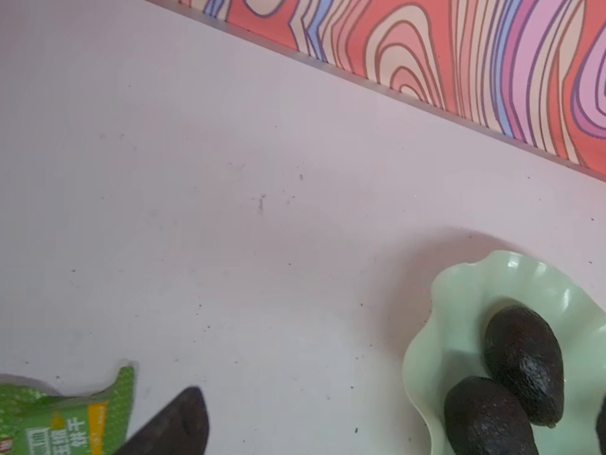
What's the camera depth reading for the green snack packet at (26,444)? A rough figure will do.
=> 0.29 meters
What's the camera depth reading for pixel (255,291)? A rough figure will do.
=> 0.37 meters
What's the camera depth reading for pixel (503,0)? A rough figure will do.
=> 0.42 meters
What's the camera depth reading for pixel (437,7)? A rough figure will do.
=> 0.45 meters
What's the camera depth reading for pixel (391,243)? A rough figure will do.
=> 0.41 meters
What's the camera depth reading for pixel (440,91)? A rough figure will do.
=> 0.53 meters
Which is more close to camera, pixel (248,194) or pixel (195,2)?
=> pixel (248,194)
